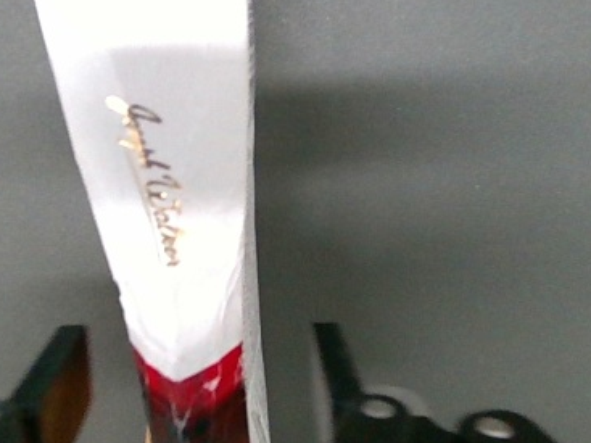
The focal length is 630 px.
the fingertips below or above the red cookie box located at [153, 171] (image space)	below
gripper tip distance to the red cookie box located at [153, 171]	7 centimeters
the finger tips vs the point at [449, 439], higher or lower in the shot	higher
